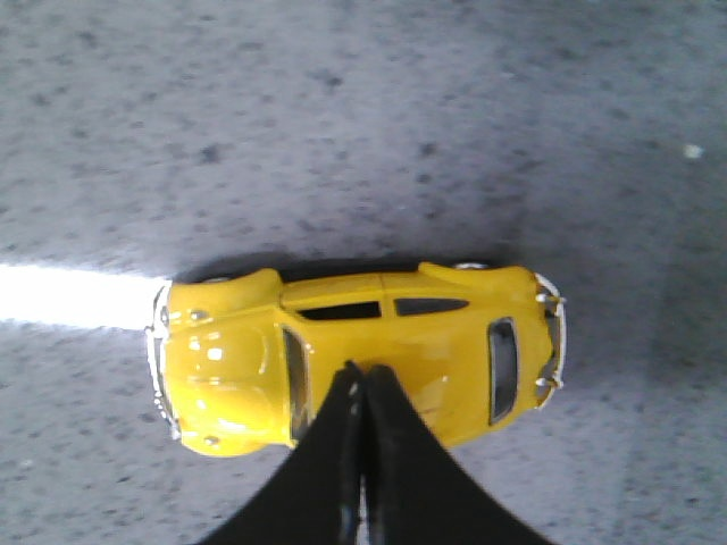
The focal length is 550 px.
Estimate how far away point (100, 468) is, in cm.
16.5
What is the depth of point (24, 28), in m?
0.14
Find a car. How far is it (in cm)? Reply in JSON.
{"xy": [248, 349], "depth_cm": 13.2}
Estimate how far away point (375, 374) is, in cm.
11.2
